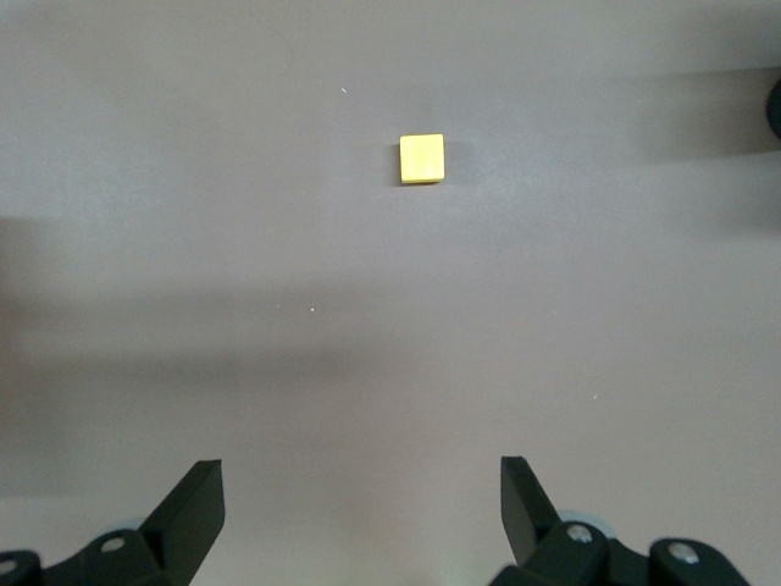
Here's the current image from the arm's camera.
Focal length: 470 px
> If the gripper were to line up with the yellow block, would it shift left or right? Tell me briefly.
Right, I think.
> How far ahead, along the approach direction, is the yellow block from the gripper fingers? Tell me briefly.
Roughly 0.399m.
